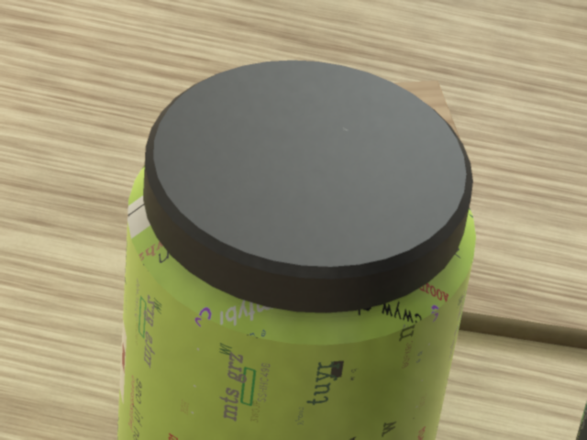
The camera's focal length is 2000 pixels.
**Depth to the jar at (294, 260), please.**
45.2 centimetres.

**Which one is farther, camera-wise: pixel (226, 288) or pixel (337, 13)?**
Pixel (337, 13).

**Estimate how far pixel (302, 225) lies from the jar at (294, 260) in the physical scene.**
1.2 centimetres.

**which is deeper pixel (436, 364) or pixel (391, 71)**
Pixel (391, 71).

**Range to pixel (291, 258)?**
45.3 centimetres.

